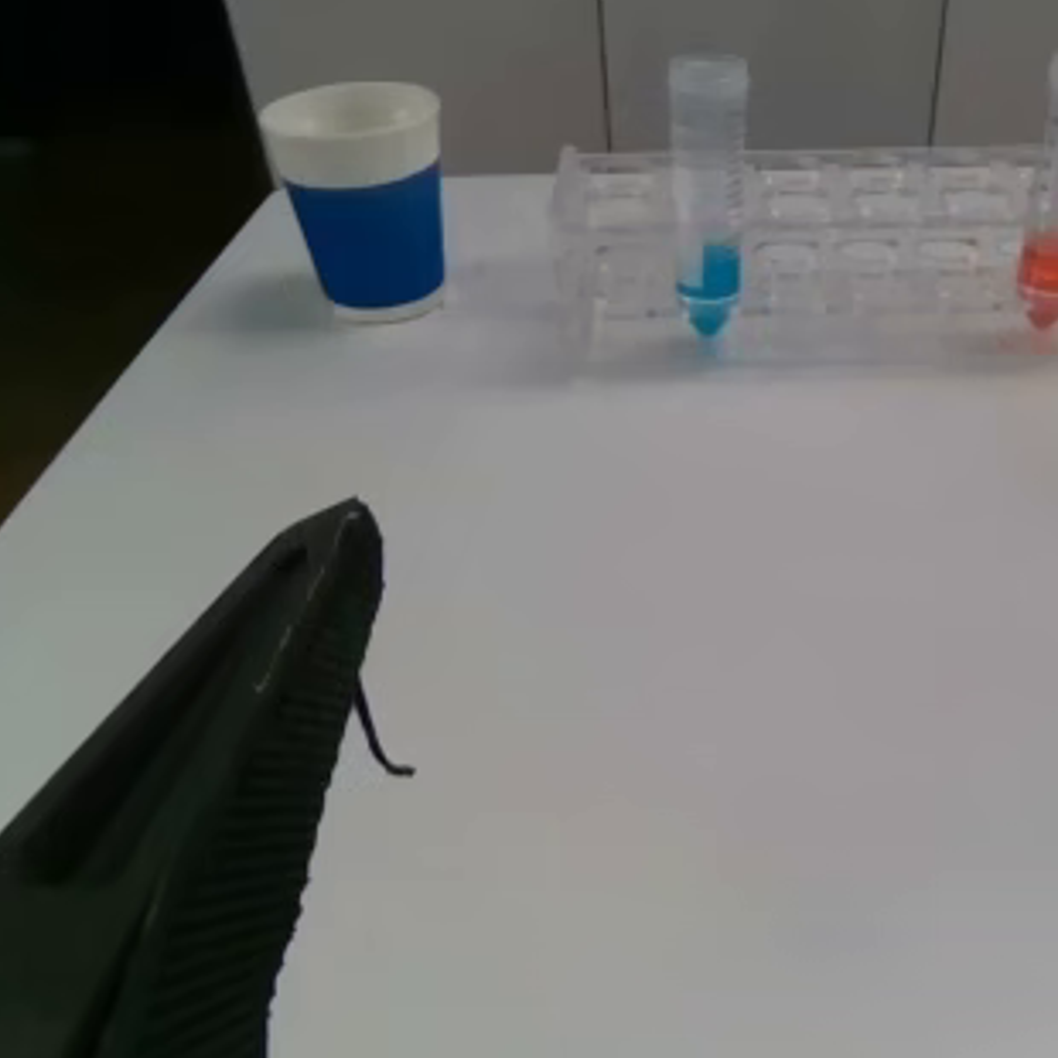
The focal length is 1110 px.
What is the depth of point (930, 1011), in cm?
26.0
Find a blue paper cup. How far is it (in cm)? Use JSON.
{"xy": [349, 131], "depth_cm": 50.7}
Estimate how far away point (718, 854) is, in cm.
29.4
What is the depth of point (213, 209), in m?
2.642
